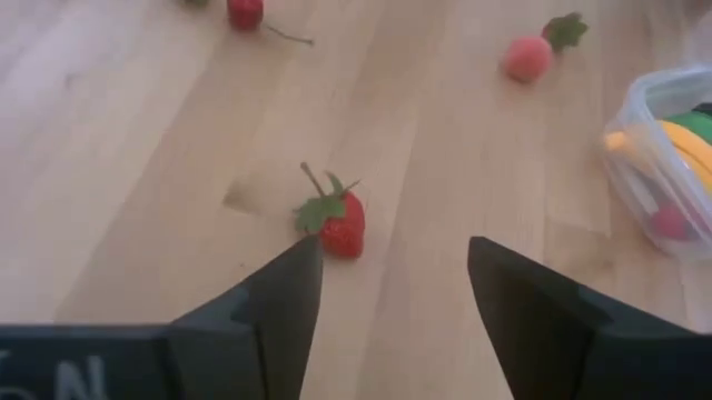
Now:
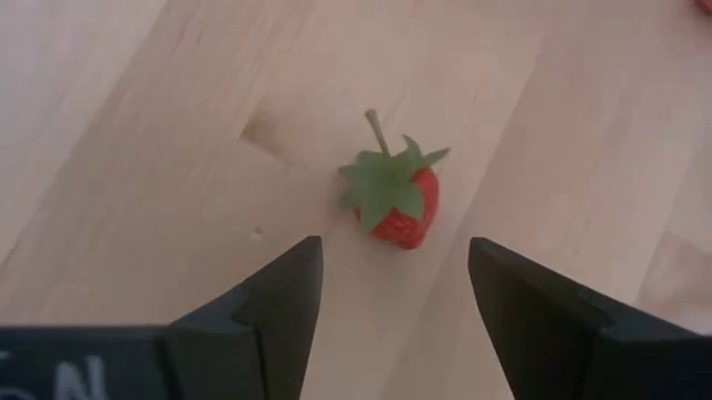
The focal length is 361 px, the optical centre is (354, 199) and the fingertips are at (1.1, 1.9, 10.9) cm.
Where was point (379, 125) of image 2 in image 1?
[310, 169]
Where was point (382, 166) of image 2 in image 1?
[320, 201]
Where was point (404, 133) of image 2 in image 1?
[327, 171]
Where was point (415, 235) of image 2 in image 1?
[355, 245]
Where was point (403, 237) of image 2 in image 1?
[343, 244]
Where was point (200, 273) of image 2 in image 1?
[201, 301]
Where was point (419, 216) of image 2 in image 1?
[350, 224]
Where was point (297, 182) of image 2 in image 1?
[265, 226]
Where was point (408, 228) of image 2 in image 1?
[346, 237]
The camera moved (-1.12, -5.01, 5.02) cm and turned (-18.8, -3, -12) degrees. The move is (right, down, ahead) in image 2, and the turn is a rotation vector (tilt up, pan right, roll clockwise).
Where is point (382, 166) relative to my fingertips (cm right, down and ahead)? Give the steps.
In image 1: (320, 201)
Lens distortion: small
Corrected for the turn = (320, 201) rotated by (18.8, 3, 12) degrees = (351, 74)
Parallax in y = 74 − 166 = -92 px
Pixels from centre = 74 − 199 = -125 px
Depth = (focal length × move down − pixels from centre × move ahead) ÷ parallax = (361 × (-5.01) − (-125) × 5.02) ÷ (-92) = (-1808.61 − (-627.5)) ÷ (-92) = -1181.11 ÷ (-92) = 12.8 cm
Right of the camera = (x − centre x) × depth ÷ focal length = (382 − 354) × 12.8 ÷ 361 = 1.0 cm
Down from the camera = (y − centre y) × depth ÷ focal length = (166 − 199) × 12.8 ÷ 361 = -1.2 cm
Offset = (right, down, depth) − fingertips = (1.0, -1.2, 12.8) − (1.1, 1.9, 10.9) = (-0.1, -3.1, 1.9) cm
If I closed now, would that point be between the fingertips? no
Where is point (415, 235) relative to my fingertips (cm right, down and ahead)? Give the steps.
In image 1: (355, 245)
Lens distortion: small
Corrected for the turn = (355, 245) rotated by (18.8, 3, 12) degrees = (377, 127)
Parallax in y = 127 − 235 = -108 px
Pixels from centre = 127 − 199 = -72 px
Depth = (focal length × move down − pixels from centre × move ahead) ÷ parallax = (361 × (-5.01) − (-72) × 5.02) ÷ (-108) = (-1808.61 − (-361.44)) ÷ (-108) = -1447.17 ÷ (-108) = 13.4 cm
Right of the camera = (x − centre x) × depth ÷ focal length = (415 − 354) × 13.4 ÷ 361 = 2.3 cm
Down from the camera = (y − centre y) × depth ÷ focal length = (235 − 199) × 13.4 ÷ 361 = 1.3 cm
Offset = (right, down, depth) − fingertips = (2.3, 1.3, 13.4) − (1.1, 1.9, 10.9) = (1.2, -0.6, 2.5) cm
If I closed now, would that point be between the fingertips? no
